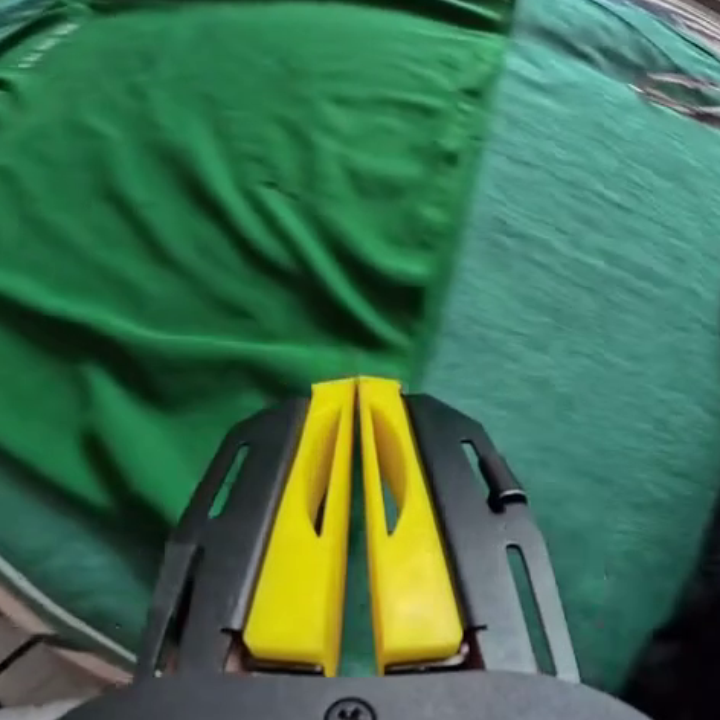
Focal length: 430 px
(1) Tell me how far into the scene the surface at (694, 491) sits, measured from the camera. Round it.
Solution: 23 centimetres
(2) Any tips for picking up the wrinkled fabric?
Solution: Pinch one of the raised folds and lift slowly so the surface underneath isn't snagged.
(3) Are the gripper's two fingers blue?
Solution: No, they're yellow.
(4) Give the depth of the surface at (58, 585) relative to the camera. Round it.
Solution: 20 centimetres
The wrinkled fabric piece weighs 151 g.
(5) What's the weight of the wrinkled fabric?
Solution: 151 g
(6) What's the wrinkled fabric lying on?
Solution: It's lying on a teal-green, cloth-like surface.
